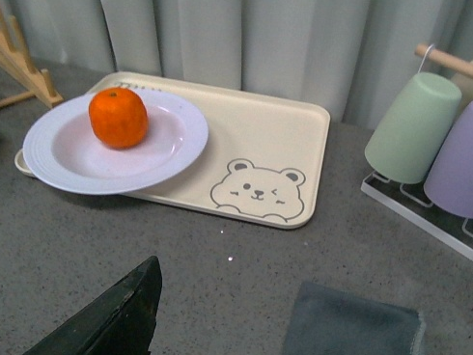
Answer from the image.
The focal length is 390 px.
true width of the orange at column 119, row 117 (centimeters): 7.1
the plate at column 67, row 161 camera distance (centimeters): 47.5
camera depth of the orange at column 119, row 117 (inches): 18.9
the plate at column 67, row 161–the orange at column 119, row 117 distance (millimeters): 85
